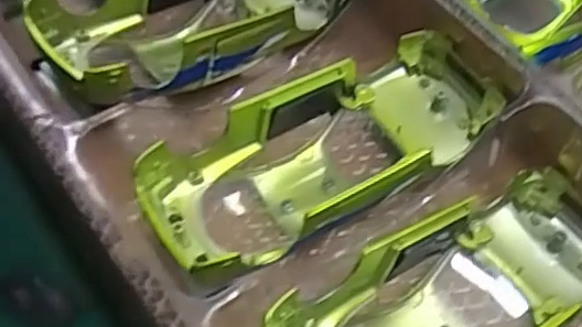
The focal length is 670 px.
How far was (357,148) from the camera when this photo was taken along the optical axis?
0.278 meters

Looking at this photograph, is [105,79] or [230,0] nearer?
[105,79]

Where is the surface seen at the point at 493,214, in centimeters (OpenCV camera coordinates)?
(7.6, 1.9, 24.6)

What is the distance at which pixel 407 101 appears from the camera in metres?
0.270

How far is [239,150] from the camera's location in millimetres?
257

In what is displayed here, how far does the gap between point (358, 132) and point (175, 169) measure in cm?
7.8

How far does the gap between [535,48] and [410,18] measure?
5.5 cm

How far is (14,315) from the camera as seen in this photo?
25.4 centimetres

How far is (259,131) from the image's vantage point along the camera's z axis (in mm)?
255

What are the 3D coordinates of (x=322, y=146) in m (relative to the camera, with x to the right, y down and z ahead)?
(0.013, -0.007, 0.274)

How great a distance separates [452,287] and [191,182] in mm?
102

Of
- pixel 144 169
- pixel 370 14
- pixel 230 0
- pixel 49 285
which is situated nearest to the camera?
pixel 144 169

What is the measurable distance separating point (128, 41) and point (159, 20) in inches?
0.76

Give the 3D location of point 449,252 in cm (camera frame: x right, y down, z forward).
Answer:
(5.7, 3.2, 23.6)

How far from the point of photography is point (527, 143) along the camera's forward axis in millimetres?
250

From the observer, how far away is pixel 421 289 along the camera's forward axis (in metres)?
0.235

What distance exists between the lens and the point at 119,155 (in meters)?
0.276

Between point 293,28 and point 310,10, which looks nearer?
point 293,28

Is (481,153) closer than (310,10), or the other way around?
(481,153)

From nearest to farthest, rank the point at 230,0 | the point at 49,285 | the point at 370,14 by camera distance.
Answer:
the point at 49,285
the point at 370,14
the point at 230,0

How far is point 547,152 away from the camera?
0.827ft

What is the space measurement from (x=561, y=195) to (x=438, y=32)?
8.1 cm

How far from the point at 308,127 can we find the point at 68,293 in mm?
105
